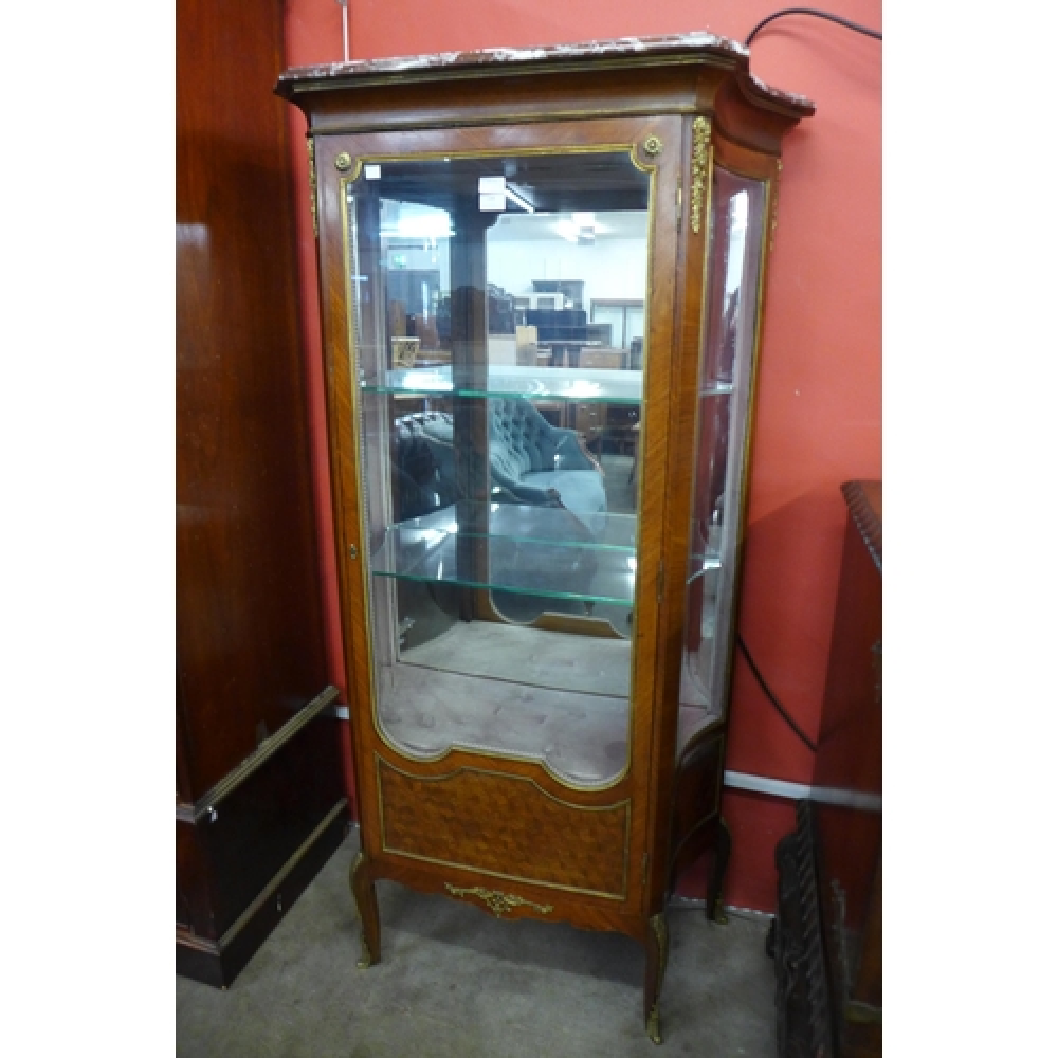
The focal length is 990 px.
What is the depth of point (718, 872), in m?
1.998
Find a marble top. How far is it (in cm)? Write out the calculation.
Pixel: (542, 56)
Endpoints: (280, 77), (805, 98)
Apparent span = sqrt((805 - 280)^2 + (98 - 77)^2) = 525 px
True span: about 71.1 cm
Depth = focal length * true span / apparent span = 990 * 71.1 / 525 = 134.1 cm
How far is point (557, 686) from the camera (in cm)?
189.5
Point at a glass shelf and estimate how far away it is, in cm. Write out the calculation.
Pixel: (519, 384)
Endpoints: (362, 381), (642, 386)
Apparent span = sqrt((642 - 362)^2 + (386 - 381)^2) = 280 px
True span: about 48.4 cm
Depth = focal length * true span / apparent span = 990 * 48.4 / 280 = 171.1 cm
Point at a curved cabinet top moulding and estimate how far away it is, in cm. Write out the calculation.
Pixel: (585, 62)
Endpoints: (276, 87), (809, 100)
Apparent span = sqrt((809 - 276)^2 + (100 - 87)^2) = 533 px
True span: about 75.0 cm
Depth = focal length * true span / apparent span = 990 * 75.0 / 533 = 139.3 cm
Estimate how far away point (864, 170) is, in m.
1.659
